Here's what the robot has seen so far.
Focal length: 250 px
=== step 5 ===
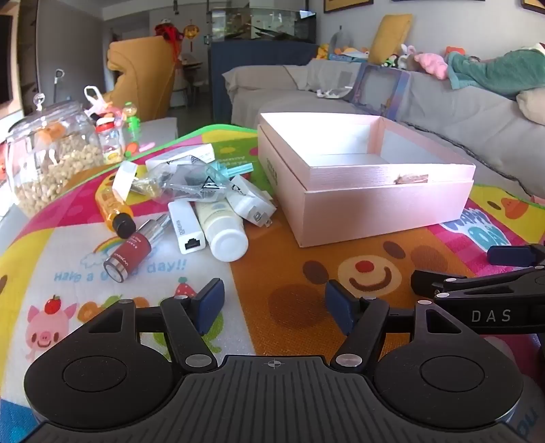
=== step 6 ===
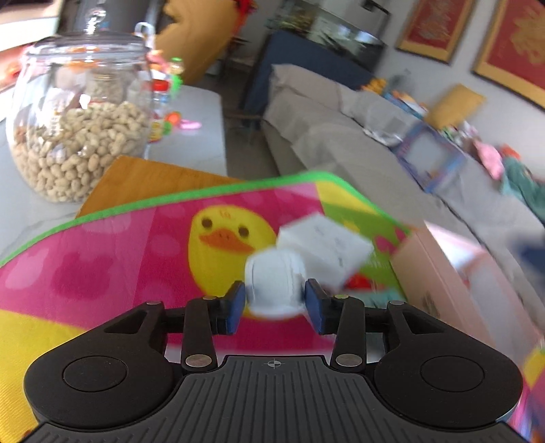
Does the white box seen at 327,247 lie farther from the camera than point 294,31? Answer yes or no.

no

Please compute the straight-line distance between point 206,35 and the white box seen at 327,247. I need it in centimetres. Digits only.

175.8

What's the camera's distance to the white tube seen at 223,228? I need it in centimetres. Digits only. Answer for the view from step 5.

17.7

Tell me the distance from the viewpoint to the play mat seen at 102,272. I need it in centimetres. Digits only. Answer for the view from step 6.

14.2

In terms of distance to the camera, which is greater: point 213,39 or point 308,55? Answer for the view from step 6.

point 308,55

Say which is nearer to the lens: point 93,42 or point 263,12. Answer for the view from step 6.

point 93,42

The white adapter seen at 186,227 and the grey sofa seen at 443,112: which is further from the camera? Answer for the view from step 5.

grey sofa

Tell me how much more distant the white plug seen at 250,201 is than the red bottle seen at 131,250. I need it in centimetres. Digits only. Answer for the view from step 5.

3.4

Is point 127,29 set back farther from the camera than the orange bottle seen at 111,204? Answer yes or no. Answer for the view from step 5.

yes

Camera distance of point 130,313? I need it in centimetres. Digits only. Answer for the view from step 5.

7.6

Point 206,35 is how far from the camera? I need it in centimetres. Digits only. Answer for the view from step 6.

131.7

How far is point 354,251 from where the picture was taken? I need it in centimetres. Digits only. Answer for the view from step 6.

21.9

